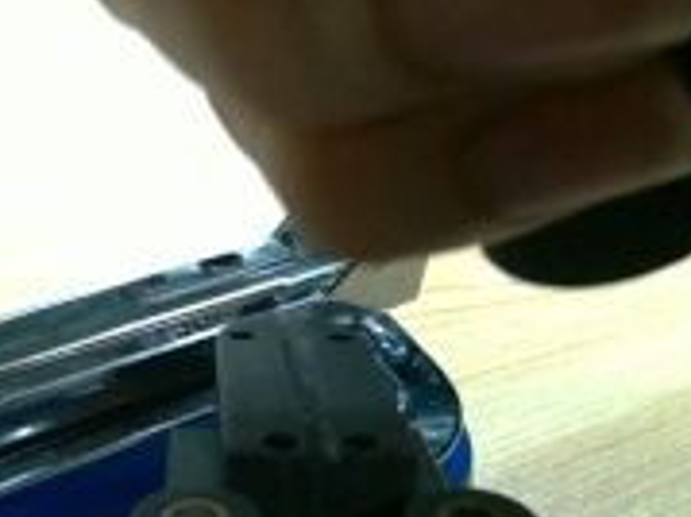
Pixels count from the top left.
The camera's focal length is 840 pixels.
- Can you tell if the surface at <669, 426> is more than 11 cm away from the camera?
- Yes.
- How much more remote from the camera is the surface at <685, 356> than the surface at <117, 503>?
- About 8.4 cm.
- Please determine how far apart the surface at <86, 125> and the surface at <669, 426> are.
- About 14.9 cm.
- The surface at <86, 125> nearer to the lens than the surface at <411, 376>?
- No.
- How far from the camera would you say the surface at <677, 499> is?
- About 14.2 cm.
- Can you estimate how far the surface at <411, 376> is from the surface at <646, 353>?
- About 7.6 cm.
